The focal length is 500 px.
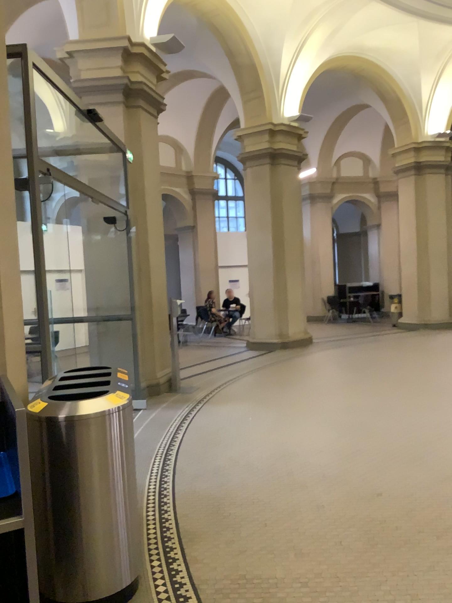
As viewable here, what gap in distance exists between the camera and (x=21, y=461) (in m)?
1.66

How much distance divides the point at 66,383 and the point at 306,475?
2009 mm

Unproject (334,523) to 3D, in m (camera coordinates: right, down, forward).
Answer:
(0.67, 1.38, 3.13)

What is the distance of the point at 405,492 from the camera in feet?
11.5

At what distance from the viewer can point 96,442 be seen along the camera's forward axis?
93.1 inches

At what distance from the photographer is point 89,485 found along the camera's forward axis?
2.34 m

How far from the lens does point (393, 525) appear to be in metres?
3.08

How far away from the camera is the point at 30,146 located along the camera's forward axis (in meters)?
3.06

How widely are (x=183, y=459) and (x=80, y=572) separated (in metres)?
2.04

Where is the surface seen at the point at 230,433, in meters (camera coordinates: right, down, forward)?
(0.04, 1.31, 4.95)

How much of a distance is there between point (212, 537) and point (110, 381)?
112cm

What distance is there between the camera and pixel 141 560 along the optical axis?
8.34 ft

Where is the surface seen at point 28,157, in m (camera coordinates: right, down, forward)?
(-1.20, -0.86, 3.06)

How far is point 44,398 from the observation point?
265 centimetres

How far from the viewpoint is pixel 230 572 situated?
2.67 metres

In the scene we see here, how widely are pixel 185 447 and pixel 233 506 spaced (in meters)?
1.28
